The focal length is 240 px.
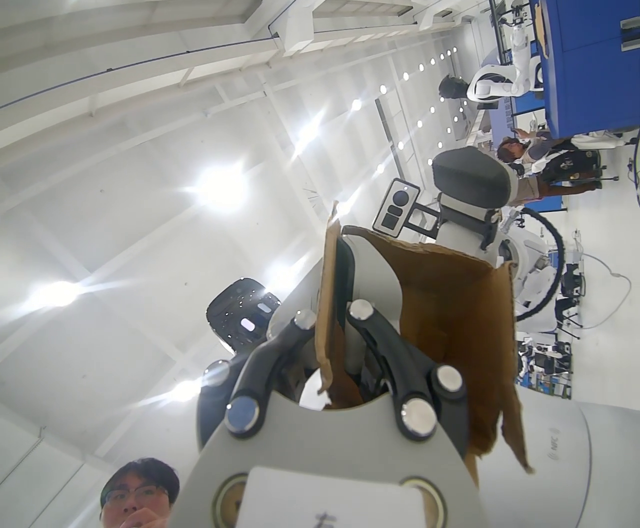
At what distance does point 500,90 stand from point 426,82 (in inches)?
251.41

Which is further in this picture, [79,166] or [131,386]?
[131,386]

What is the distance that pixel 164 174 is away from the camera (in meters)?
3.353

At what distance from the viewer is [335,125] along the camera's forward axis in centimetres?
497.5

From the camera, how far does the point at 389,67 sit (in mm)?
5689

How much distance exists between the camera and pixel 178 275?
3.577 meters

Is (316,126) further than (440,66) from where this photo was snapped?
No

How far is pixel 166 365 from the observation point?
3533 millimetres

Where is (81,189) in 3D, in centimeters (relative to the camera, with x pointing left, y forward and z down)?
(323.2, 276.0, -76.5)

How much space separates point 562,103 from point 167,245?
4.268 m

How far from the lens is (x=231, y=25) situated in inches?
140.00

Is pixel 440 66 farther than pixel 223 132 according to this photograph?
Yes

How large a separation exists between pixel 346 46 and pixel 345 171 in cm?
267.5

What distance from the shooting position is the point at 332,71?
4840 mm

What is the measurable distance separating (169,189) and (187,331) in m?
2.224

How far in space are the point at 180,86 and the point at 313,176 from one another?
8.449 feet

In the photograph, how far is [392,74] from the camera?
5747 millimetres

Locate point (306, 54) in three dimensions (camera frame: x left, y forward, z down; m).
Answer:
(0.496, 4.519, -3.784)

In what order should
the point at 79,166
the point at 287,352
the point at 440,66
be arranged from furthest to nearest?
the point at 440,66 > the point at 79,166 > the point at 287,352

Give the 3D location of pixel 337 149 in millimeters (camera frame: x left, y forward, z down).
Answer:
(-136, 5040, -2113)

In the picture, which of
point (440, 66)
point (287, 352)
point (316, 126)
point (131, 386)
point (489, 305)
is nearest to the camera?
point (287, 352)

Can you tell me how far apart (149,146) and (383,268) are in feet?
14.160

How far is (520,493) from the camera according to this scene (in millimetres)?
241
